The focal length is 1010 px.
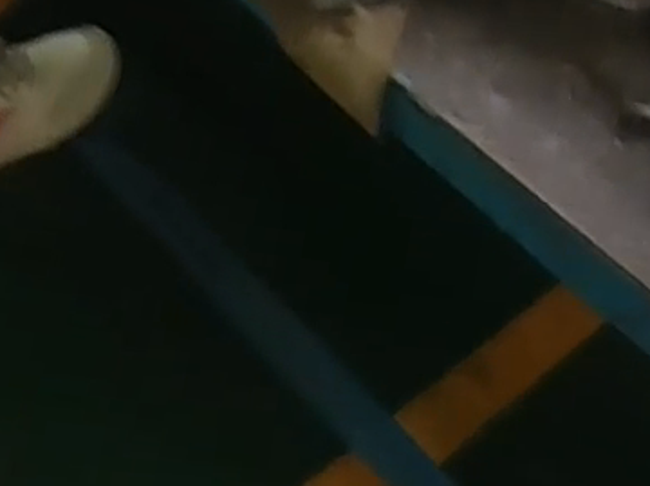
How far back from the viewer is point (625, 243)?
20.90 inches

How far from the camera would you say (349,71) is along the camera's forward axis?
1.983ft

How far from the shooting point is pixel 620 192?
55.8 centimetres

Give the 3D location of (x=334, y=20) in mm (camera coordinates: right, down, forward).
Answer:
(7, -134, 616)

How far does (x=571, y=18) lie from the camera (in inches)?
26.00

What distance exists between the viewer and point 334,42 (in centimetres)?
61.1

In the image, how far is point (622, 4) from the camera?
2.165 feet

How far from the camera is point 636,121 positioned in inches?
23.36

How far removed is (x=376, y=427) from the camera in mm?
1048

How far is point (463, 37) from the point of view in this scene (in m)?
0.630
